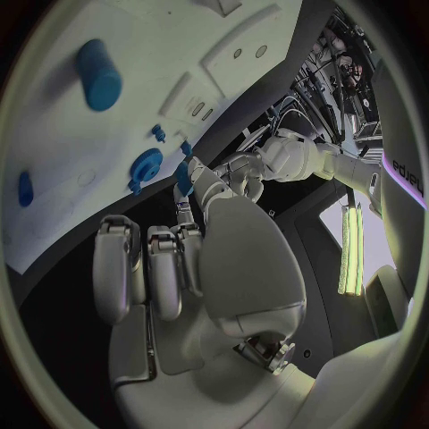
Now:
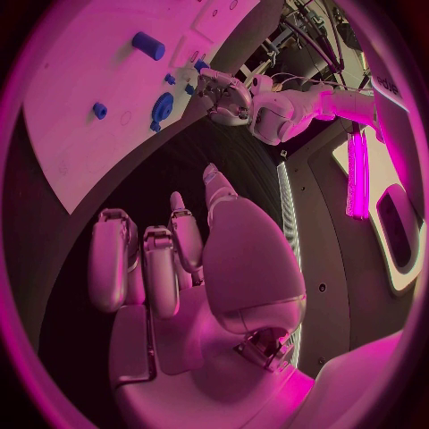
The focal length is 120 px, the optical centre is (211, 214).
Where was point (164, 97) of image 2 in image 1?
[149, 154]
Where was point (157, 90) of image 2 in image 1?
[140, 143]
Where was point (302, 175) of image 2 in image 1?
[288, 237]
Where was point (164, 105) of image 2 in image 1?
[148, 164]
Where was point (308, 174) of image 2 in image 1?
[295, 236]
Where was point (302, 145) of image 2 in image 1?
[290, 206]
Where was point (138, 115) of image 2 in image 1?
[109, 174]
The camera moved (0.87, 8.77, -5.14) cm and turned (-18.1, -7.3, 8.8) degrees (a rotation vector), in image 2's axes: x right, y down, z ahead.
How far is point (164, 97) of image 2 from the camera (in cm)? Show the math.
Match in image 1: (149, 154)
Lens distortion: too large to triangulate
Depth by eye: about 19.1 cm
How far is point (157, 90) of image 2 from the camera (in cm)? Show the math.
Match in image 1: (140, 143)
Lens distortion: too large to triangulate
Depth by eye: about 16.8 cm
